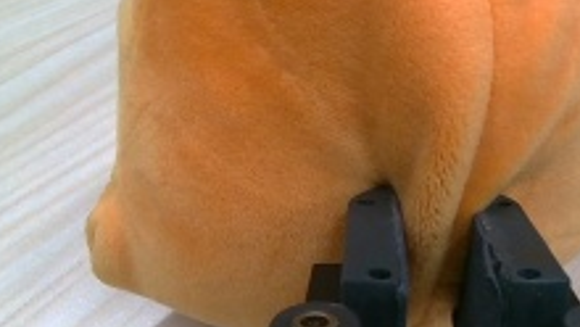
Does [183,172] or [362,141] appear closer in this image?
[362,141]

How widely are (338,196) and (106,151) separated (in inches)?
5.05

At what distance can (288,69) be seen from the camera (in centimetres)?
10.2

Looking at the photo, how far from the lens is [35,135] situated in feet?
0.688

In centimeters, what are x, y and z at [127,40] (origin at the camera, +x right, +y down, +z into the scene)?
(-2.7, -2.0, 10.4)

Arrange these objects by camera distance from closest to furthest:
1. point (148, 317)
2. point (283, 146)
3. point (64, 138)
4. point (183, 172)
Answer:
point (283, 146), point (183, 172), point (148, 317), point (64, 138)

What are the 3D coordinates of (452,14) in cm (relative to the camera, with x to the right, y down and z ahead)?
(2.4, -2.2, 8.5)

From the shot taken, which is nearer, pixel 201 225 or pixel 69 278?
pixel 201 225

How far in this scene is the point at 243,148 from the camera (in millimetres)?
106

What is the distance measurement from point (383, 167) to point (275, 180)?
18mm

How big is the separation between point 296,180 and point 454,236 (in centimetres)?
2.8

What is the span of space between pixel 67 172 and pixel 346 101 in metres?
0.134

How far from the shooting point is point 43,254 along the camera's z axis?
0.576 feet

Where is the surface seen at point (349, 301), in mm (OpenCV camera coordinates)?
(8, 18, 74)

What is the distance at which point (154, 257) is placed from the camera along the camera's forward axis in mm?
115

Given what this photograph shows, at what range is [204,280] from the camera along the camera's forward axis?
108mm

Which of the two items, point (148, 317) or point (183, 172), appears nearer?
point (183, 172)

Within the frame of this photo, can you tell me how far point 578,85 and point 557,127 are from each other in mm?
12

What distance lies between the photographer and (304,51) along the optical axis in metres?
0.103

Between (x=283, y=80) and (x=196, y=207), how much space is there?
0.029m

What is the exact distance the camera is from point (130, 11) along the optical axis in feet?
0.335

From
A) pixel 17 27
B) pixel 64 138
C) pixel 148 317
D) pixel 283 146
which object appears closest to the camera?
pixel 283 146

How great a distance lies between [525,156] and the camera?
0.293ft
